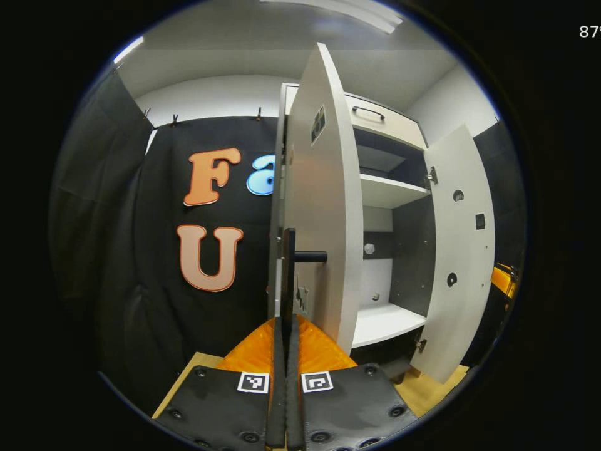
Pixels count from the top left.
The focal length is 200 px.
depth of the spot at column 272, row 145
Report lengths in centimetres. Around 27.4 centimetres.
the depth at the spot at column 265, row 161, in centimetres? 26.8 centimetres from the camera.
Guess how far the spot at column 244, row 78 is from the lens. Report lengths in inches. The depth is 11.4 inches.
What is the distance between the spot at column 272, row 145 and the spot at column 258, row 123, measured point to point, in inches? They're about 2.1 inches apart.
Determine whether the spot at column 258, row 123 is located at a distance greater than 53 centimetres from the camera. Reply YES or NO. NO
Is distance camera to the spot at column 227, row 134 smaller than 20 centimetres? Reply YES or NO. NO
